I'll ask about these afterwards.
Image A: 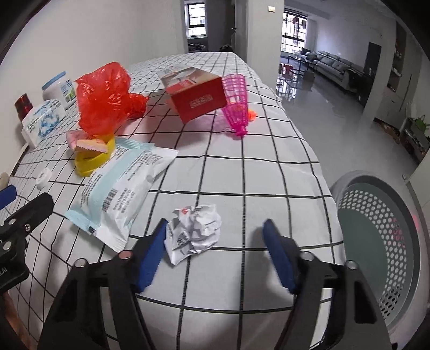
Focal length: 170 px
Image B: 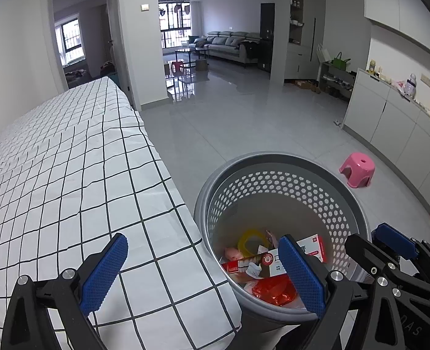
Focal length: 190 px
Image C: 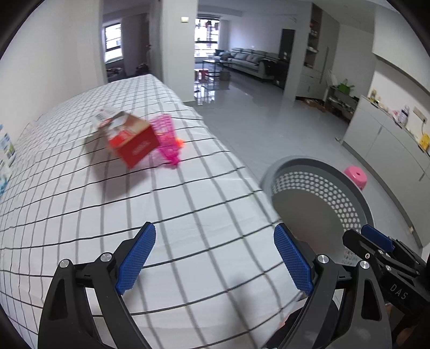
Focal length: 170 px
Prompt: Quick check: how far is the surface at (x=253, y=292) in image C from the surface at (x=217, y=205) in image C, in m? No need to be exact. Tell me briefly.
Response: Somewhere around 0.11 m.

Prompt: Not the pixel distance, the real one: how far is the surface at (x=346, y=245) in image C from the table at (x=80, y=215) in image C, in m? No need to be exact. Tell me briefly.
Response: It's about 0.32 m.

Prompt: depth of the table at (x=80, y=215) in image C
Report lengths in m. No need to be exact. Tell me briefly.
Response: 0.16 m.

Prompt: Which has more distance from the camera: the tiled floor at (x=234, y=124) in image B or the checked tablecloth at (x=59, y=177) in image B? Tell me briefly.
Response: The tiled floor is the more distant one.

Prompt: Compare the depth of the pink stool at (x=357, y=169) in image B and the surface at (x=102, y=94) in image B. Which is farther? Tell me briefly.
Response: The pink stool at (x=357, y=169) in image B lies farther out.

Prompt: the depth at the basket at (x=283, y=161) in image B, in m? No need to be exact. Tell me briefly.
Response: The basket at (x=283, y=161) in image B sits about 0.31 m away.

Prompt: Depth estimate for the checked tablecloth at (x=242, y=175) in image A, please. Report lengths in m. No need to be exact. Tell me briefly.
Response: About 0.15 m.

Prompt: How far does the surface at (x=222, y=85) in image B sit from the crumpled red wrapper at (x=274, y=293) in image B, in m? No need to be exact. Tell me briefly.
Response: Straight line: 2.97 m.

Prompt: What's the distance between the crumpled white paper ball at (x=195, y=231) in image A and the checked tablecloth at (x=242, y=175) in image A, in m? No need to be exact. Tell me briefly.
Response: The distance is about 0.08 m.

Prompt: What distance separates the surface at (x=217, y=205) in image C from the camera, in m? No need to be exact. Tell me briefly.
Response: Approximately 0.19 m.

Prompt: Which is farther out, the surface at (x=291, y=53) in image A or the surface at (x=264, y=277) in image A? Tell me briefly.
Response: Looks like the surface at (x=291, y=53) in image A.

